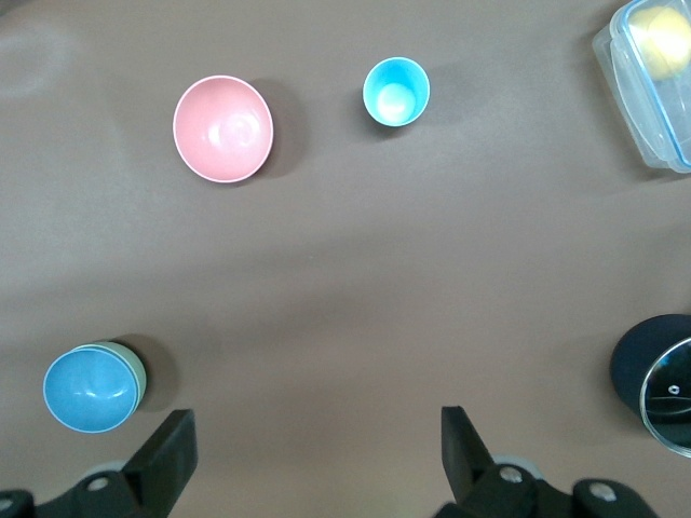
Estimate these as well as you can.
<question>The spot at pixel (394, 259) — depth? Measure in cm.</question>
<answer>60.5 cm</answer>
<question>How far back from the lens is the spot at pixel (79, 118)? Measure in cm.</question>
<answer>61.6 cm</answer>
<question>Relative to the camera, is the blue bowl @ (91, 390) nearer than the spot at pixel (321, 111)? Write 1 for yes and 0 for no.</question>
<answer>0</answer>
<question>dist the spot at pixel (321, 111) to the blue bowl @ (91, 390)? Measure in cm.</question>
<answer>56.5 cm</answer>
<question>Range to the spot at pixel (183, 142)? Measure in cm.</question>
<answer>56.9 cm</answer>
